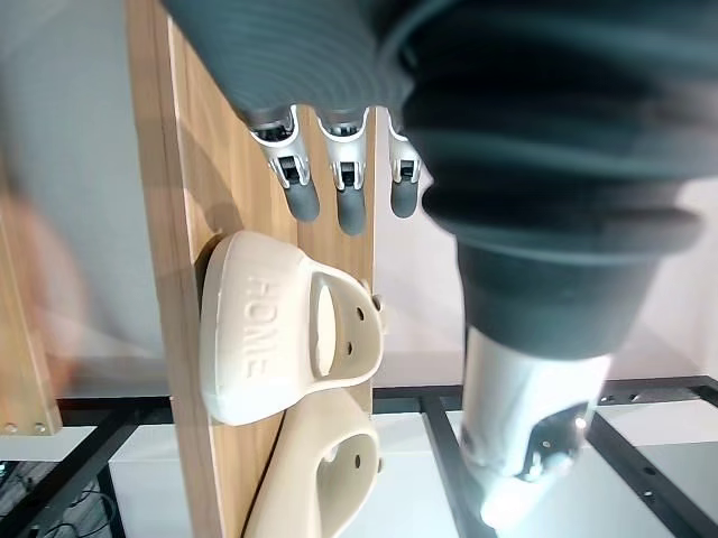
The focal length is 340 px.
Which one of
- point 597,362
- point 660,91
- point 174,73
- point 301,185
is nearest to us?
point 660,91

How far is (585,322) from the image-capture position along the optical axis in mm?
61

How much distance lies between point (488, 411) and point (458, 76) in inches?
2.81

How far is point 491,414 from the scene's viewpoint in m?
0.081

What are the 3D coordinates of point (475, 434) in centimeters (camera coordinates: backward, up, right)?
(-8.9, -4.2, 2.8)

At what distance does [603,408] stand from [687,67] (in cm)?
55.1

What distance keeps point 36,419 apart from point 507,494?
0.473 metres

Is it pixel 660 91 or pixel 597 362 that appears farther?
pixel 597 362

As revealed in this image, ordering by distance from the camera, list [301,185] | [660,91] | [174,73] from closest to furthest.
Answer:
[660,91], [174,73], [301,185]

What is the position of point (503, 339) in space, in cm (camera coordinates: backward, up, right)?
(-6.8, -1.3, 2.7)

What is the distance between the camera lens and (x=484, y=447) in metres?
0.088

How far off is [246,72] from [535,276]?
67mm

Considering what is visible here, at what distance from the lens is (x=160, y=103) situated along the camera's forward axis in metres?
0.100

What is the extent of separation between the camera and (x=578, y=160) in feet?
0.160

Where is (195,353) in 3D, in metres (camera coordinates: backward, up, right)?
(-0.122, -0.028, -0.062)

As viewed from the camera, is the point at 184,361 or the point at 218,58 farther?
the point at 184,361

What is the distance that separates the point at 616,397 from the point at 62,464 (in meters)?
0.645

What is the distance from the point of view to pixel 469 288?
0.235 feet

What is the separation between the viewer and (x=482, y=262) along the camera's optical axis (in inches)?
2.49

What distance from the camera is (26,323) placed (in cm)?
33.2

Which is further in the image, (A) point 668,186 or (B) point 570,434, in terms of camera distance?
(B) point 570,434

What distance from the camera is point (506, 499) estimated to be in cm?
9.3

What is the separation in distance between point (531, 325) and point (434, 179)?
0.108ft
